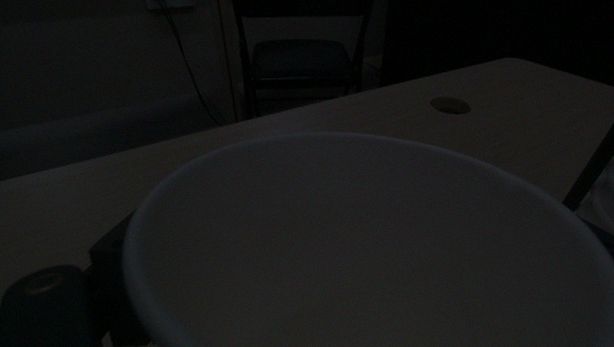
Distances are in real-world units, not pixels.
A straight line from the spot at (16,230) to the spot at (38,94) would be 117.6 centimeters long.
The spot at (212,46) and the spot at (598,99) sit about 126.0 centimeters from each other.
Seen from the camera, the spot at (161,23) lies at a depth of 115.3 centimeters.
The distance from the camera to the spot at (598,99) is 41.3 centimeters.
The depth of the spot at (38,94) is 110.0 centimeters.
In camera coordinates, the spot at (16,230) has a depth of 23.6 centimeters.
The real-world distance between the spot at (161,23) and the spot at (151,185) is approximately 111.8 centimeters.
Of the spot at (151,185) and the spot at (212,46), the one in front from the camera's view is the spot at (151,185).
